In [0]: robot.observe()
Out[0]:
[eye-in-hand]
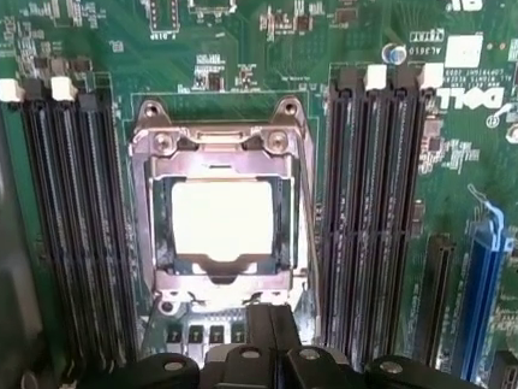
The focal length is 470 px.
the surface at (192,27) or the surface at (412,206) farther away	the surface at (412,206)
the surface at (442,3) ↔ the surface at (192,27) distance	9.3 centimetres
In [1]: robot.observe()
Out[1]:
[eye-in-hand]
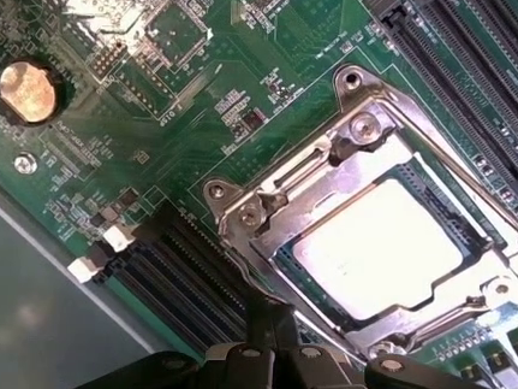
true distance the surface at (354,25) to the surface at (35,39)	9.8 centimetres
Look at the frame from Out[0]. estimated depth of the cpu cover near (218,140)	19.0 centimetres
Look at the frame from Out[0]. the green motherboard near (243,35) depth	17.9 centimetres
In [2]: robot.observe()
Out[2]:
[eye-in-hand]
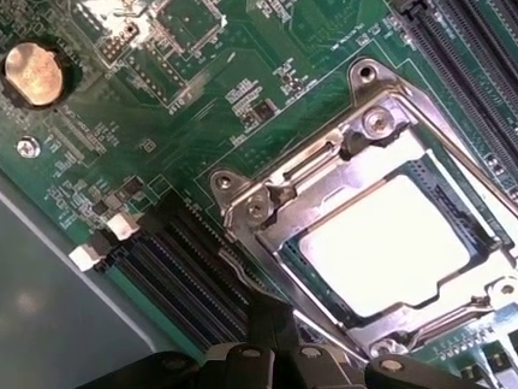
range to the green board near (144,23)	13.8 centimetres
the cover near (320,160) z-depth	14.3 centimetres
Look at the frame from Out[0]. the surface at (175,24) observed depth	17.7 centimetres
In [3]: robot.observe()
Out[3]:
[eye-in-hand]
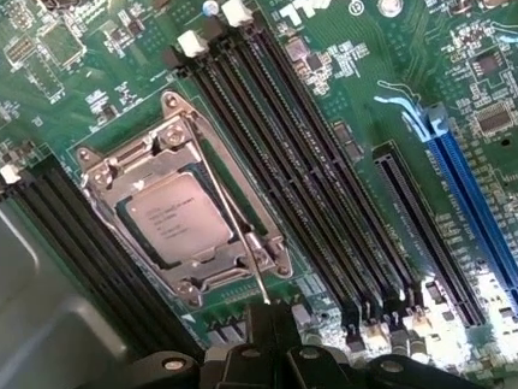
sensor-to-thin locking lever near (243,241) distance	21.3 centimetres
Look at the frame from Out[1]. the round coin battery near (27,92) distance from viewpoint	14.6 centimetres
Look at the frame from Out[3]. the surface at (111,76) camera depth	20.0 centimetres
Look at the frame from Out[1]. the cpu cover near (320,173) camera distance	14.6 centimetres
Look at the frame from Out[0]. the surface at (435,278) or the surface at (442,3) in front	the surface at (442,3)
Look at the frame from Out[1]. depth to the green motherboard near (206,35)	13.8 centimetres
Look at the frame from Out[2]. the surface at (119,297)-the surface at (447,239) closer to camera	the surface at (447,239)
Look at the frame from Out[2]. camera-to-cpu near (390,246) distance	15.1 centimetres
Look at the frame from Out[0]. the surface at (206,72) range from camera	18.4 centimetres
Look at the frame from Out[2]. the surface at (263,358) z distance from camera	10.4 centimetres
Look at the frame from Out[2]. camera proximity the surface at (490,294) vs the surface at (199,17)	the surface at (199,17)
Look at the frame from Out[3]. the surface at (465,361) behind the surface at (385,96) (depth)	5.0 centimetres
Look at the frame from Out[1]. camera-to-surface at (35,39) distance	14.4 centimetres
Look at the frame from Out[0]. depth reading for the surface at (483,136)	19.7 centimetres
